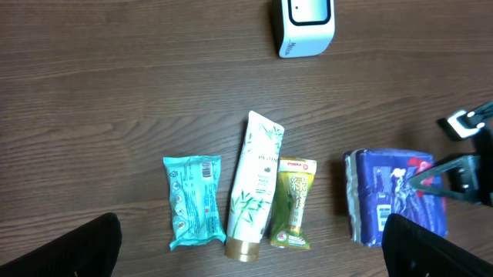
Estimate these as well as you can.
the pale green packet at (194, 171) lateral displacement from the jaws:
Left: 77 millimeters
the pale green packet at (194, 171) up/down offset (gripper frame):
Down: 132 millimeters
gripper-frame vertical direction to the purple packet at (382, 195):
Down
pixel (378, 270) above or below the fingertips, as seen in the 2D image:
Below
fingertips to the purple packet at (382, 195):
302 millimeters
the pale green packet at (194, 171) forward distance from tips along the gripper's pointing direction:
236 millimeters
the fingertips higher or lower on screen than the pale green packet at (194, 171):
Lower
